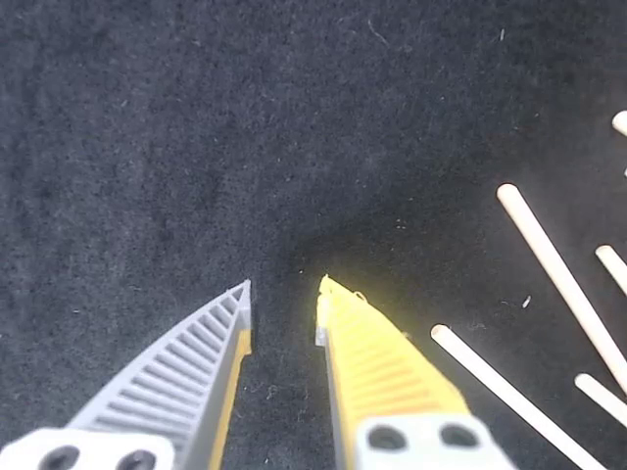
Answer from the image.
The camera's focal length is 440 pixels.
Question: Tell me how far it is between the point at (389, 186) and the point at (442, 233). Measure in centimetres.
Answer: 2.2

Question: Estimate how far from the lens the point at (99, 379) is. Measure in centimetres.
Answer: 14.1

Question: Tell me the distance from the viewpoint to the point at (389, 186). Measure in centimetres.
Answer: 13.1

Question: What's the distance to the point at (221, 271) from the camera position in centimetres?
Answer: 13.5

